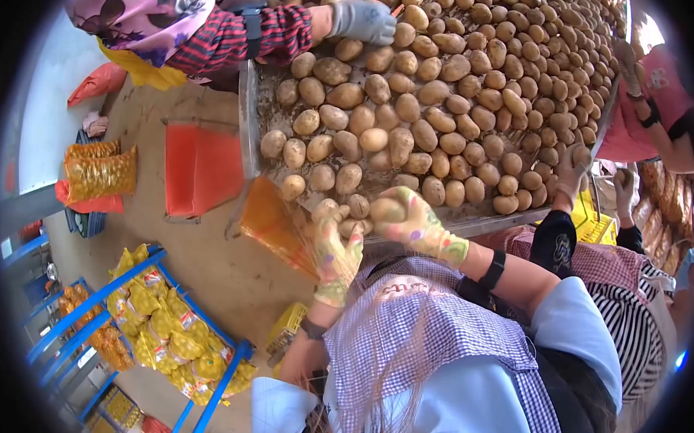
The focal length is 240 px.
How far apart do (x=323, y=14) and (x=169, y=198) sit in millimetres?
748

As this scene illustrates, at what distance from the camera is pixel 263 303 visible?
1530 millimetres

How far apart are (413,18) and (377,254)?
1.873ft

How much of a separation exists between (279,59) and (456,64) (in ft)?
1.117

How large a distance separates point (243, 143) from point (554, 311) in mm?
598

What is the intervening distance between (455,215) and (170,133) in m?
0.897

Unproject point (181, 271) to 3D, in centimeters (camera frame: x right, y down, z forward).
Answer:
(-133.2, 44.2, 150.7)

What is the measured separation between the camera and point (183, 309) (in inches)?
52.33

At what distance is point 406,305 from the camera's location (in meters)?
0.242

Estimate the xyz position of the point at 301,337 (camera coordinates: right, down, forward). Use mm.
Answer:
(-77, 199, 346)

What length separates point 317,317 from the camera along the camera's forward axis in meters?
0.349

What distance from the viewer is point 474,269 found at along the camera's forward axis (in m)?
0.310

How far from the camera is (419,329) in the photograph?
211 millimetres

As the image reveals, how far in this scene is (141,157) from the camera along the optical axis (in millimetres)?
1364

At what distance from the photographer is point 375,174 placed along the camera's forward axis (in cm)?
49.7

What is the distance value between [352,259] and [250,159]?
30.4cm

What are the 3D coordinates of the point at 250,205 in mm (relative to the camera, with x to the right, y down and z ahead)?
(-345, -39, 790)

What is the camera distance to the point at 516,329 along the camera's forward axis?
18.6cm
